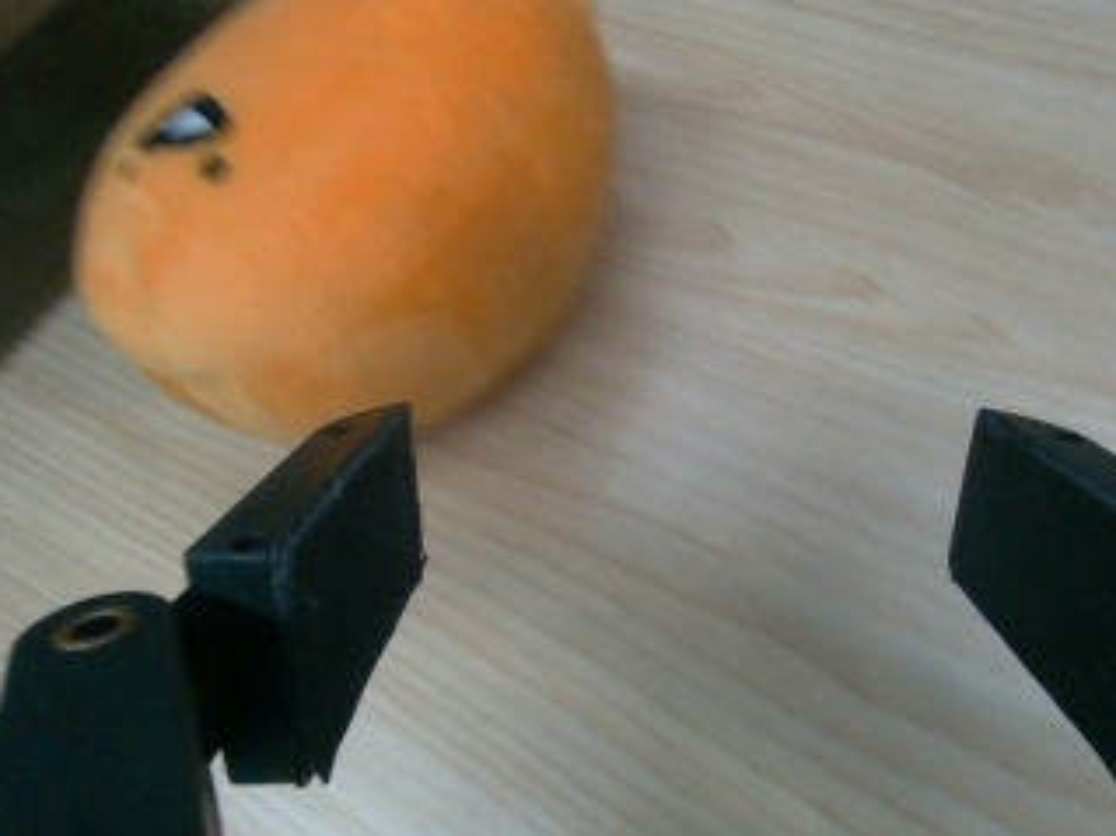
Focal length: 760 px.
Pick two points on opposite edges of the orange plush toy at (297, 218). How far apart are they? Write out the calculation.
Actual span ≈ 12.6 cm
Endpoints: (82, 218), (599, 218)
Apparent span = 599 − 82 = 517 px
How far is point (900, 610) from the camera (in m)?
0.193
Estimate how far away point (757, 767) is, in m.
0.181
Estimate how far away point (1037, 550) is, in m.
0.083
